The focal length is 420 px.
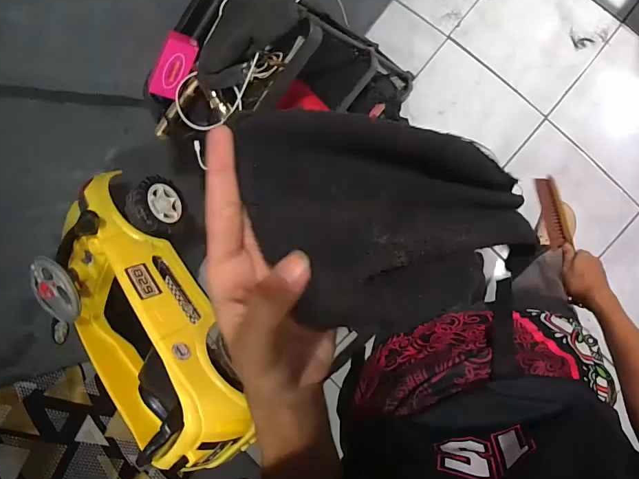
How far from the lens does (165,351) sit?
2.356 ft

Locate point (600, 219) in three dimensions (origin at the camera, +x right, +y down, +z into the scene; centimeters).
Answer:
(77.7, -3.6, 99.2)

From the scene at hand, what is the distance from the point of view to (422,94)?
1193 mm

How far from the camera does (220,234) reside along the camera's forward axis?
0.22 meters

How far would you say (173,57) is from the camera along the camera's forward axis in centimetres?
76.9

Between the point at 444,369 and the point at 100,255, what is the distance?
30.15 inches

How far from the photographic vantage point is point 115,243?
2.644 feet

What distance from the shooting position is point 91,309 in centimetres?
97.9

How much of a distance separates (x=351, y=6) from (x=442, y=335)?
0.98 meters

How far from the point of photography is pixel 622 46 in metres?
0.88

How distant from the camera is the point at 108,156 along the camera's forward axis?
951mm

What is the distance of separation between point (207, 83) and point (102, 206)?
0.36 meters

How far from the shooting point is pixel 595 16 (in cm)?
88.9

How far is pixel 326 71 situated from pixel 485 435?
910mm

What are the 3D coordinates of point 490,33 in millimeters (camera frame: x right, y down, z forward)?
(498, -610, 1069)

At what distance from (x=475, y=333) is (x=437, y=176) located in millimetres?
210

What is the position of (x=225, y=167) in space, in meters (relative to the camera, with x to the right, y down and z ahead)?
(-0.049, -0.036, 0.211)
